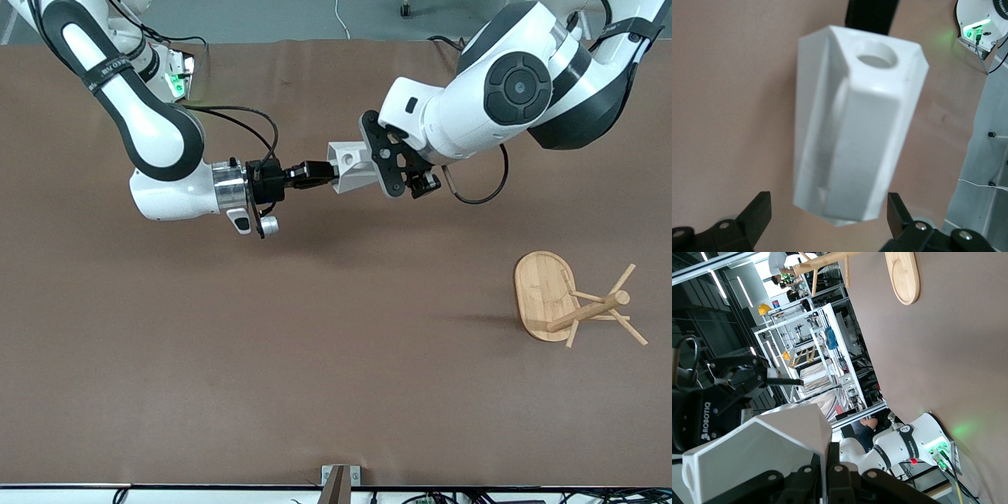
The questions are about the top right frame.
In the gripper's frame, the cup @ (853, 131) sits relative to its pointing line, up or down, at 6.0 cm up.
